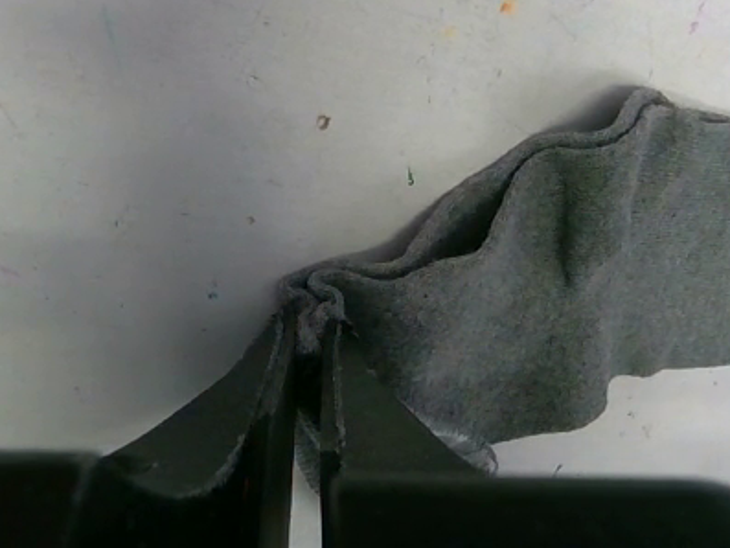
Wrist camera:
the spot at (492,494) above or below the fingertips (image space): Below
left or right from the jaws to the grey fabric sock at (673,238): Right
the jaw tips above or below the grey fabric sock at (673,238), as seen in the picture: Below
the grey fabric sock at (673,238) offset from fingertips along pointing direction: 1.9 in
